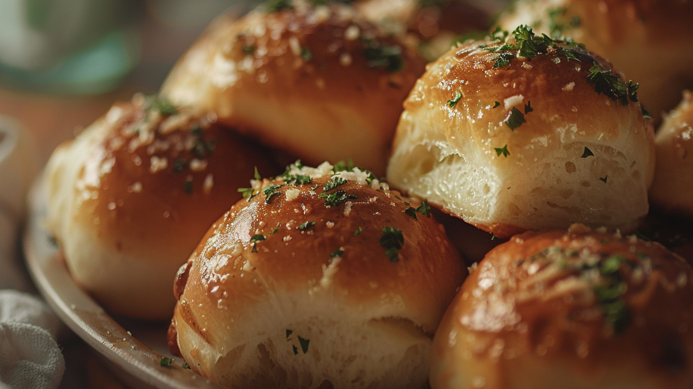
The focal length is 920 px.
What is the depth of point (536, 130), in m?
0.223
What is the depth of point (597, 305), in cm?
19.7
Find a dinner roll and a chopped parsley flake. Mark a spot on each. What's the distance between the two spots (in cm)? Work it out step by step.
Dinner roll: pixel (524, 138), depth ≈ 22.3 cm
Chopped parsley flake: pixel (612, 85), depth ≈ 22.9 cm
Offset in the image plane ≈ 2.6 cm
Depth offset = 22.9 − 22.3 = 0.6 cm
Straight-line distance = √(offset in the image plane² + depth offset²) = √(2.6² + 0.6²) = 2.7 cm
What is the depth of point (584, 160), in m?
0.228
